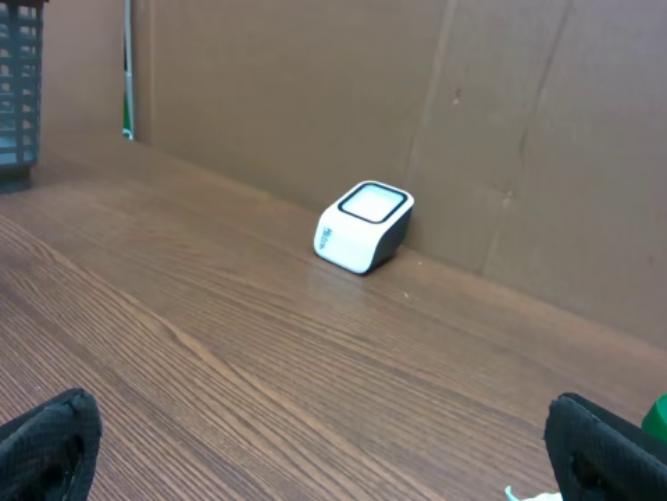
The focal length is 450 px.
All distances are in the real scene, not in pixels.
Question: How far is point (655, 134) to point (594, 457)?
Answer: Best guess: 52.8 cm.

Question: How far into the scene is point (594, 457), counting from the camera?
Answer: Around 7.8 cm.

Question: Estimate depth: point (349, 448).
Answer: The depth is 32.6 cm.

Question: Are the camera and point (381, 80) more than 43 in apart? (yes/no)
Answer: No

